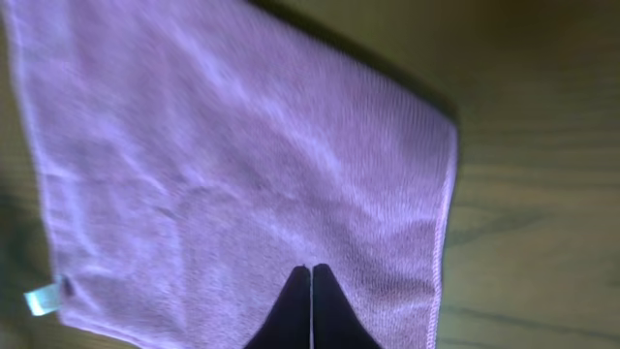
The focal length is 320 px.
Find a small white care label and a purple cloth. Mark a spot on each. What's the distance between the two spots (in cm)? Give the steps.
Small white care label: at (44, 297), depth ≈ 24.6 cm
Purple cloth: at (242, 159), depth ≈ 19.8 cm
Gap in the image plane ≈ 19.9 cm
Depth gap = 24.6 − 19.8 = 4.8 cm
Total distance = √(gap in the image plane² + depth gap²) = √(19.9² + 4.8²) = 20.5 cm
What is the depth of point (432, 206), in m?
0.171
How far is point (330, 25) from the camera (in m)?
0.168
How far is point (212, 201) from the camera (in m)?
0.210
